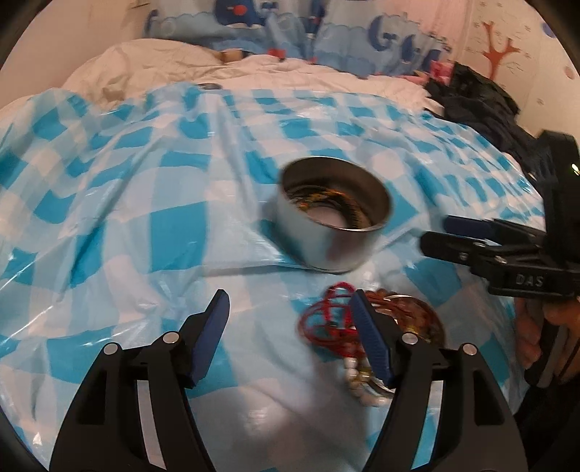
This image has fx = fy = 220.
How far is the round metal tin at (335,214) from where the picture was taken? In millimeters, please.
Maybe 217 millimeters.
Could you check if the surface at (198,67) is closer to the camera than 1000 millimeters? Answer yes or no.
Yes.
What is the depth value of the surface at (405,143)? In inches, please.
That's 12.2 inches.
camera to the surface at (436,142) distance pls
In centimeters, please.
Close to 33.1 centimeters.
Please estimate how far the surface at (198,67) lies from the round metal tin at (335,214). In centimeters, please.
Just about 78.2 centimeters.
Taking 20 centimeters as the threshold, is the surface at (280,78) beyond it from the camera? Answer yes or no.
Yes.
